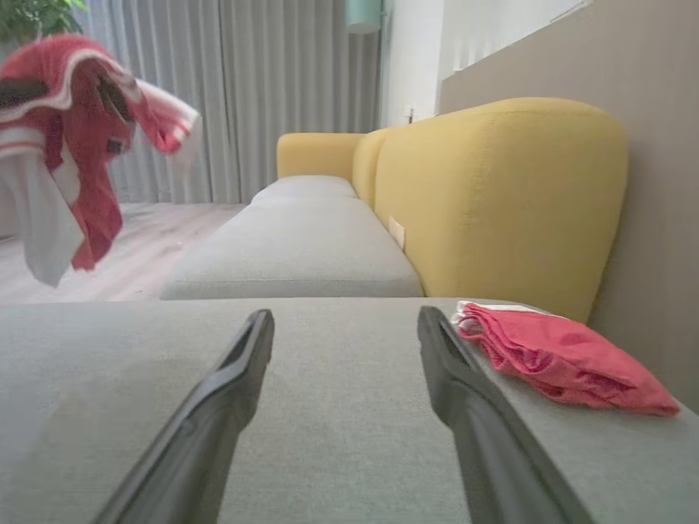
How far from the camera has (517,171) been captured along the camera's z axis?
2.041 feet

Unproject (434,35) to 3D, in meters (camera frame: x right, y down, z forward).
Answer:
(0.433, -1.159, 1.915)

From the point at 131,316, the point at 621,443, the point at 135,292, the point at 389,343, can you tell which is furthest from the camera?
the point at 135,292

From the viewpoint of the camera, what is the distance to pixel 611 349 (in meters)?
0.36

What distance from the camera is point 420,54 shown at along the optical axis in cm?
217.6

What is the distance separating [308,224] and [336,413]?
83.6cm

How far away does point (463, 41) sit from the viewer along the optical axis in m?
1.77

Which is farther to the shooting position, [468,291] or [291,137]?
[291,137]

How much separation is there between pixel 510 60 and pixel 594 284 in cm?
80.2

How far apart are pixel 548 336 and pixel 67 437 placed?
44.5 centimetres

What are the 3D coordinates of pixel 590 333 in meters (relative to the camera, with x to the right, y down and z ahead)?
(0.268, 0.080, 0.393)

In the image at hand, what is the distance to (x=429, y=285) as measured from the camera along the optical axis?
0.79 metres

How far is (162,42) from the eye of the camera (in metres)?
3.49

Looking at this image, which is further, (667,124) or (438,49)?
(438,49)

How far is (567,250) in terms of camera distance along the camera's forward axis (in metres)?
0.67

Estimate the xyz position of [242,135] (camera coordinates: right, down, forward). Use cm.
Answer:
(-110.6, -130.3, 377.9)

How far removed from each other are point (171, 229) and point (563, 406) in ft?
9.30

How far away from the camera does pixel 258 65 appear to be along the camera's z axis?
3610mm

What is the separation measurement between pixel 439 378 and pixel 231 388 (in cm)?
4.8

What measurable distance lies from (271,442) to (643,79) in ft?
2.77

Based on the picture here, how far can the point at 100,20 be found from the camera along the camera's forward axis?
340.5 cm

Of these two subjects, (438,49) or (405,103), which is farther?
(405,103)

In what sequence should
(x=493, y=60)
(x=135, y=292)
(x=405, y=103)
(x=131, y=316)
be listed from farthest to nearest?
(x=405, y=103) → (x=135, y=292) → (x=493, y=60) → (x=131, y=316)
